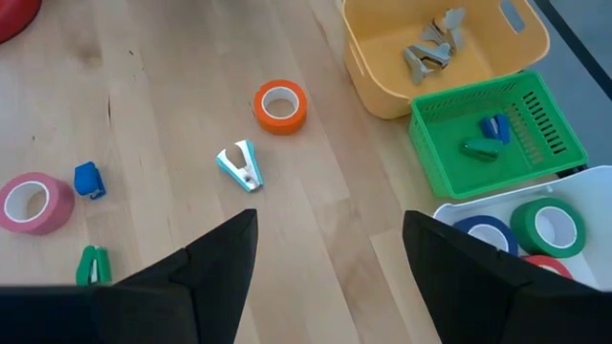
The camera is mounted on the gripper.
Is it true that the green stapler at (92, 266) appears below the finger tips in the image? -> Yes.
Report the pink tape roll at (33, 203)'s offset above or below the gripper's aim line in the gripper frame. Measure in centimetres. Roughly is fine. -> It's 9 centimetres down.
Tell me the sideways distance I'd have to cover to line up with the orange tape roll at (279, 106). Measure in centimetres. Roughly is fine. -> Just about 4 centimetres to the left.
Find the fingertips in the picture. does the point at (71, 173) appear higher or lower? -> In the picture, the point at (71, 173) appears higher than the fingertips.
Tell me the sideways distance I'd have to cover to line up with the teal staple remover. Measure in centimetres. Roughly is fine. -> Just about 8 centimetres to the left.
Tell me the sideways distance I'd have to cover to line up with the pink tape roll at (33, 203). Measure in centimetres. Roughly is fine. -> Just about 30 centimetres to the left.
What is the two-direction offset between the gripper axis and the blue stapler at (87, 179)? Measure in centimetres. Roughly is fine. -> The alignment correction needed for the blue stapler at (87, 179) in the gripper frame is 24 centimetres to the left and 7 centimetres down.
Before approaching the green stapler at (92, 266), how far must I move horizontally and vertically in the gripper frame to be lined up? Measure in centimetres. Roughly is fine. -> It's 22 centimetres to the left and 14 centimetres down in the gripper's frame.
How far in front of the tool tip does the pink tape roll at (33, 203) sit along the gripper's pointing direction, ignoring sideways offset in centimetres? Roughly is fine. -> 20 centimetres ahead.
